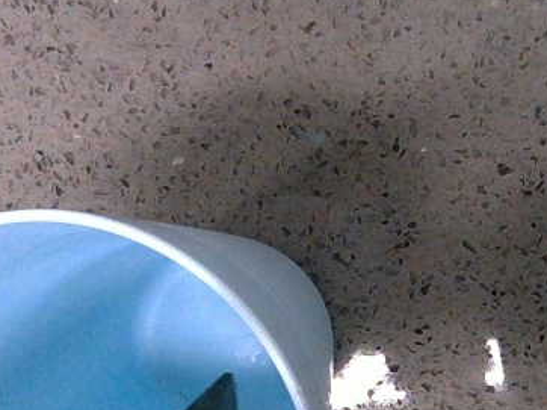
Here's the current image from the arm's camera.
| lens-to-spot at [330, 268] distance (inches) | 6.1 |
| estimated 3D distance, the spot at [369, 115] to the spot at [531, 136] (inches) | 1.6 |
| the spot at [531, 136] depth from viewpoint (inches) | 5.6 |
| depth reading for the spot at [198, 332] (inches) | 6.3 |
